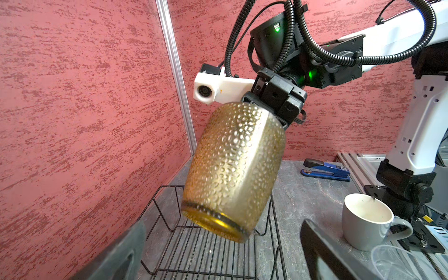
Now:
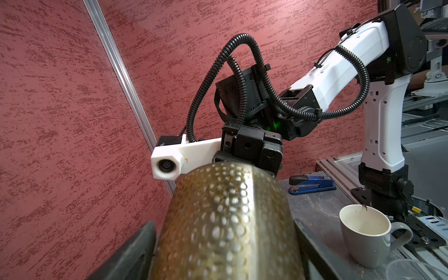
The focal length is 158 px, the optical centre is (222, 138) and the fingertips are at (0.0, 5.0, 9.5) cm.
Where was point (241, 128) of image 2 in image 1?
[274, 77]
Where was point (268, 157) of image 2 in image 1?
[287, 109]
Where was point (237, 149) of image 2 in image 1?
[265, 95]
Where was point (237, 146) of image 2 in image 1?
[266, 92]
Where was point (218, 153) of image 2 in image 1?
[248, 93]
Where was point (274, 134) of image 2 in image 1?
[301, 91]
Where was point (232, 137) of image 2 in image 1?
[264, 83]
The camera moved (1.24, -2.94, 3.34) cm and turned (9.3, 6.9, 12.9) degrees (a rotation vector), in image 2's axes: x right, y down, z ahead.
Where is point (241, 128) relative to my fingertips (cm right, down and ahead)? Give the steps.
Same point in image 1: (274, 77)
Lens distortion: small, but non-square pixels can throw off triangulation
Estimated depth ≈ 16.6 cm
Right of the camera = (x - centre x) * depth / focal length = (241 - 222) * 16.6 / 158 = 2.0 cm
Down from the camera = (y - centre y) * depth / focal length = (128 - 138) * 16.6 / 158 = -1.1 cm
Offset = (right, down, depth) - fingertips = (2.0, -1.1, 16.6) - (0.0, 5.0, 9.5) = (2.0, -6.1, 7.1) cm
Would the fingertips close on that exact spot? no
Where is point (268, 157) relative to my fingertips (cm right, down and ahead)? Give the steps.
Same point in image 1: (287, 109)
Lens distortion: small, but non-square pixels can throw off triangulation
Estimated depth ≈ 15.0 cm
Right of the camera = (x - centre x) * depth / focal length = (268 - 222) * 15.0 / 158 = 4.4 cm
Down from the camera = (y - centre y) * depth / focal length = (157 - 138) * 15.0 / 158 = 1.8 cm
Offset = (right, down, depth) - fingertips = (4.4, 1.8, 15.0) - (0.0, 5.0, 9.5) = (4.4, -3.2, 5.5) cm
Would the fingertips close on that exact spot? no
